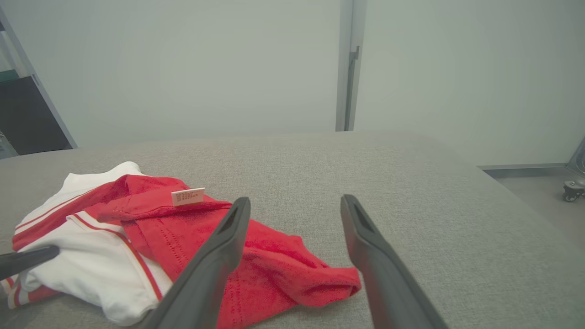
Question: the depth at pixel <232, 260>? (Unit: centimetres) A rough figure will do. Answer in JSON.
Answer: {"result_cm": 8}

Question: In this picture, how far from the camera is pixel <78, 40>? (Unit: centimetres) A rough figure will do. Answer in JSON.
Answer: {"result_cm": 63}

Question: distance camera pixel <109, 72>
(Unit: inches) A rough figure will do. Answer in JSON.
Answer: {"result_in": 27}

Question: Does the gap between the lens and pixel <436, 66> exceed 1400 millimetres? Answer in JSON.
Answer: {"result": false}

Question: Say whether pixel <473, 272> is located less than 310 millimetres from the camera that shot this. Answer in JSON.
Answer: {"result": true}

